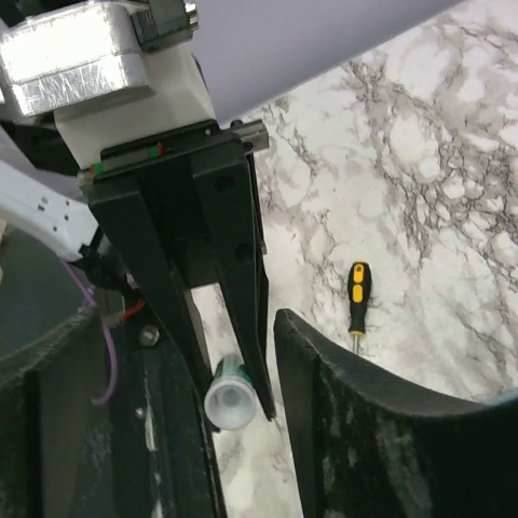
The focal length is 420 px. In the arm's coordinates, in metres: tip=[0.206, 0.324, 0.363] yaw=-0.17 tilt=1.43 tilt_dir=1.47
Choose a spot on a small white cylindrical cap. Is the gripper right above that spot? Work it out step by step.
Small white cylindrical cap: pixel (230, 396)
Going straight down, the gripper lands at: (238, 357)
Error right in the picture ~ 0.000 m
Error up in the picture ~ -0.020 m
Picture right, in the arm's axes = (cos(yaw), sin(yaw)) = (cos(-0.17), sin(-0.17)) = (0.986, -0.169)
Picture up, in the arm's axes = (-sin(yaw), cos(yaw)) = (0.169, 0.986)
Move = error right * picture right + error up * picture up = 0.000 * (0.986, -0.169) + (-0.020) * (0.169, 0.986) = (-0.003, -0.020) m
Target = tip + move = (0.206, 0.324) + (-0.003, -0.020) = (0.203, 0.304) m
Length of the move = sqrt((-0.003)**2 + (-0.020)**2) = 0.02022 m
Lined up (within 0.02 m)? 0.02022 >= 0.02, so no
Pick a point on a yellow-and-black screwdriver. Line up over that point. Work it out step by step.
Yellow-and-black screwdriver: pixel (359, 283)
Going straight down, the gripper lands at: (238, 357)
Error right in the picture ~ 0.047 m
Error up in the picture ~ 0.159 m
Picture right, in the arm's axes = (cos(yaw), sin(yaw)) = (cos(-0.17), sin(-0.17)) = (0.986, -0.169)
Picture up, in the arm's axes = (-sin(yaw), cos(yaw)) = (0.169, 0.986)
Move = error right * picture right + error up * picture up = 0.047 * (0.986, -0.169) + 0.159 * (0.169, 0.986) = (0.073, 0.149) m
Target = tip + move = (0.206, 0.324) + (0.073, 0.149) = (0.279, 0.473) m
Length of the move = sqrt(0.073**2 + 0.149**2) = 0.166 m
Lined up already (within 0.02 m)? 0.166 >= 0.02, so no
